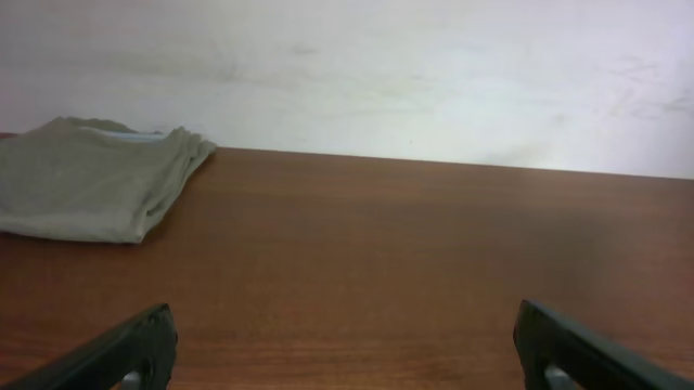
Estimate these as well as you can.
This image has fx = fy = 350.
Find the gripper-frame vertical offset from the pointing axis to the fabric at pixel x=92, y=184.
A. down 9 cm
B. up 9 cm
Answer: A
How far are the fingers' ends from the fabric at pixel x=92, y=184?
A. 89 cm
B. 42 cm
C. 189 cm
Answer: B
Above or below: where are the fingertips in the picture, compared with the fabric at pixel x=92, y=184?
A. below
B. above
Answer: A
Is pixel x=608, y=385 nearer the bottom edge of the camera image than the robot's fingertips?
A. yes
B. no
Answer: A
